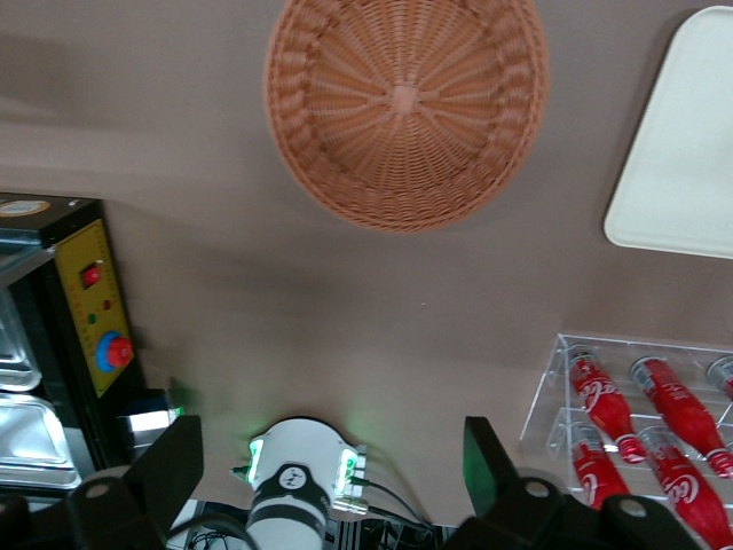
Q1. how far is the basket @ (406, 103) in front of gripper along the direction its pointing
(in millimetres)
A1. 382 millimetres

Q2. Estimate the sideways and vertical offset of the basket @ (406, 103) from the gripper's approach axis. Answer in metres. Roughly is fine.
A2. right 0.06 metres / up 0.20 metres

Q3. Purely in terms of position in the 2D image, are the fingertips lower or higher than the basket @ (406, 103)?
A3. lower

